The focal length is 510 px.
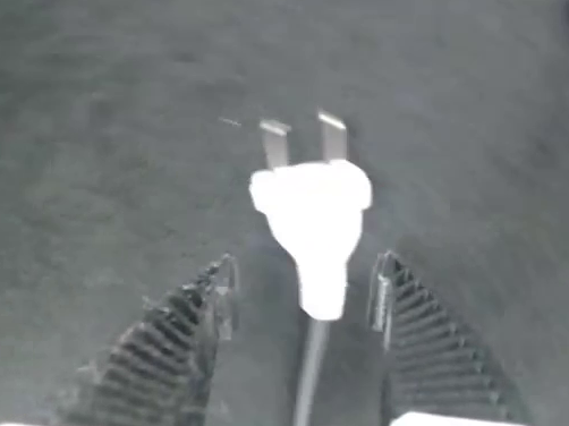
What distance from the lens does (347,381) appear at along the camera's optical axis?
0.482 ft

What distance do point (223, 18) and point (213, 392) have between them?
9.9 cm

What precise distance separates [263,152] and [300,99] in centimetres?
1.5

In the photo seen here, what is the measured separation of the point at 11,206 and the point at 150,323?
51 mm

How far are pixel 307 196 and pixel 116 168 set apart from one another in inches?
1.82

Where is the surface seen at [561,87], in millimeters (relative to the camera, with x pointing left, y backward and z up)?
(-66, -123, 30)

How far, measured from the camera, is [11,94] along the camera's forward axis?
4.52 inches

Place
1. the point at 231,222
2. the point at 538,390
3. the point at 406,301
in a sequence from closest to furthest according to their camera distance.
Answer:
the point at 406,301, the point at 231,222, the point at 538,390

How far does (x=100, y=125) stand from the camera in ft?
0.389

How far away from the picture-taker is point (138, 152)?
12.1 cm

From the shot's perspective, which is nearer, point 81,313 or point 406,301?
point 406,301

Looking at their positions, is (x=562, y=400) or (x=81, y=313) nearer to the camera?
(x=81, y=313)

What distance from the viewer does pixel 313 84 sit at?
0.389 ft

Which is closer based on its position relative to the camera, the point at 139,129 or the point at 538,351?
the point at 139,129

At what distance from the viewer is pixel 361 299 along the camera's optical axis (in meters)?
0.139

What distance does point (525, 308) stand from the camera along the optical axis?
0.469 ft

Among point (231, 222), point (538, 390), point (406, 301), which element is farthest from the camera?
point (538, 390)

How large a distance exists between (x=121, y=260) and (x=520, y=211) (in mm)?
102

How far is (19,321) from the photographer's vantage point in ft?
0.439

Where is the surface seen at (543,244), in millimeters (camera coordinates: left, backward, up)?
(-68, -137, -8)

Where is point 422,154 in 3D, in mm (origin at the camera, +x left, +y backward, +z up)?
(-34, -126, 14)

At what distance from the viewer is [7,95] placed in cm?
11.5
